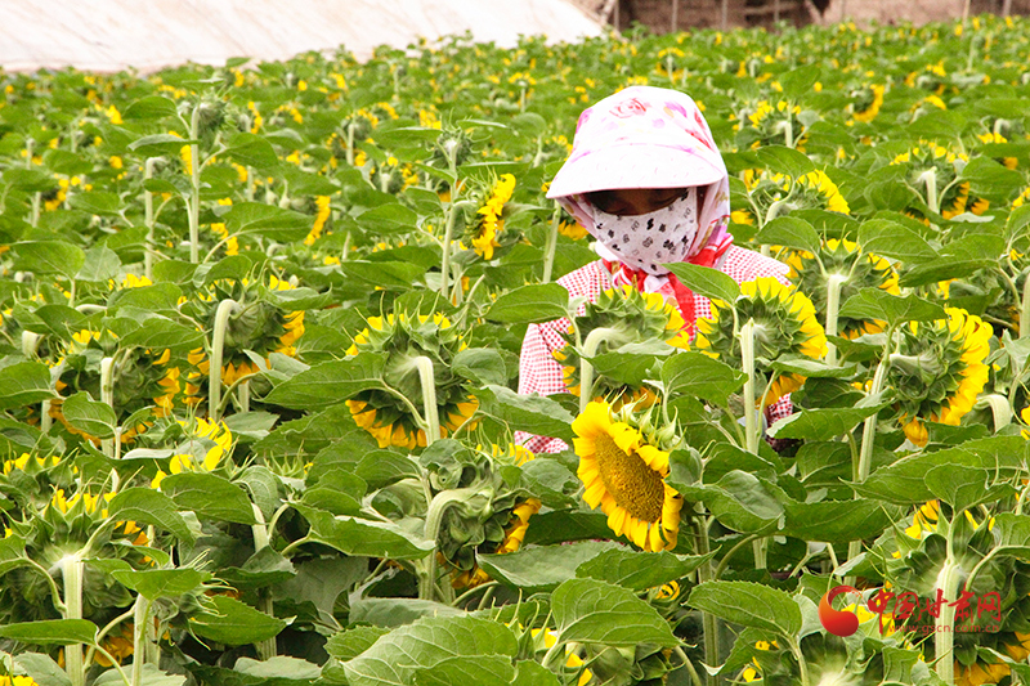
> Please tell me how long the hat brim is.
0.26 m.
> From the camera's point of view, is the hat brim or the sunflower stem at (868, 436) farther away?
The hat brim.
